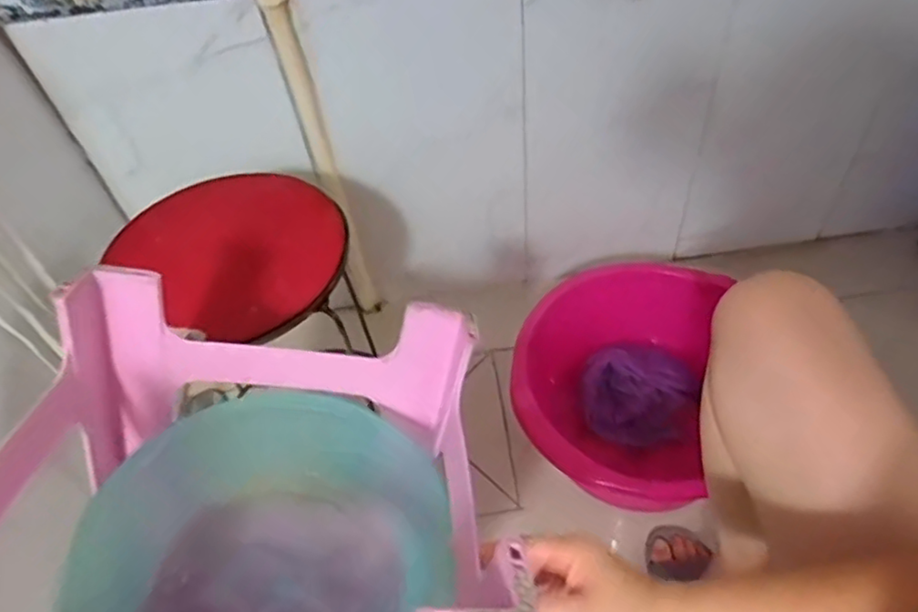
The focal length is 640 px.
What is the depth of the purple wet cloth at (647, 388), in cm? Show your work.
Edges: (580, 394), (699, 394)
Actual span: about 20.7 cm
Span in pixels = 699 - 580 = 119 px
Distance = focal length * actual span / span in pixels = 640 * 20.7 / 119 = 111.3 cm
